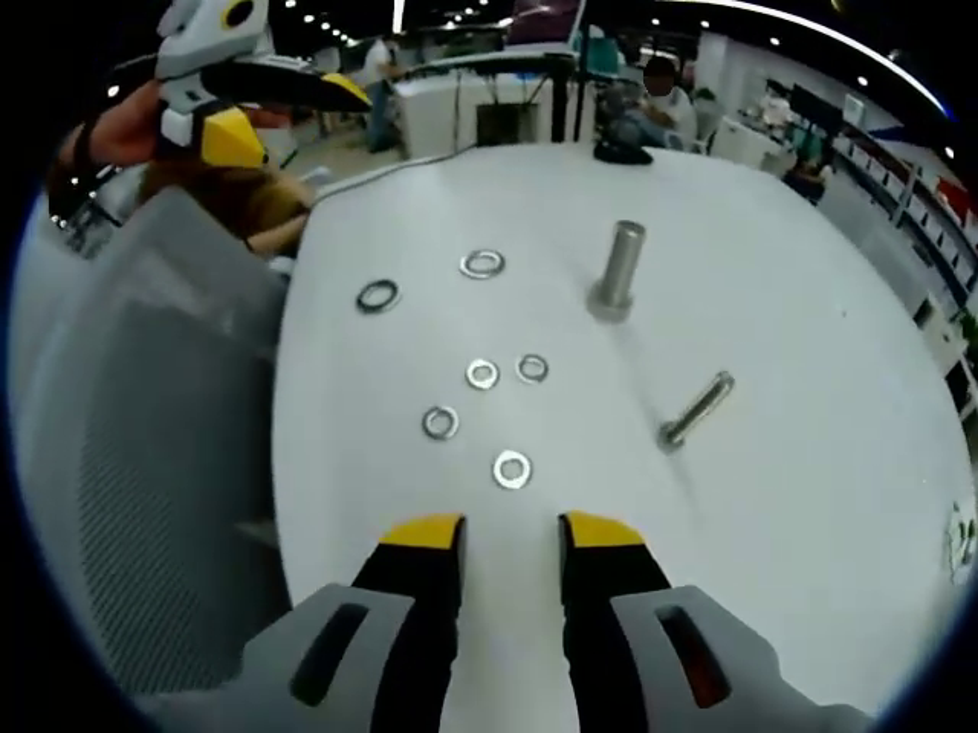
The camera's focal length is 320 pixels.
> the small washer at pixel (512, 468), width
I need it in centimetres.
1.9 centimeters
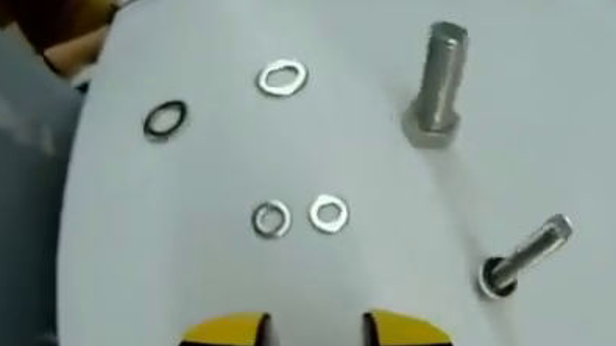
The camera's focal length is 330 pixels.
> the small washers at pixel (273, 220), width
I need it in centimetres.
1.9 centimeters
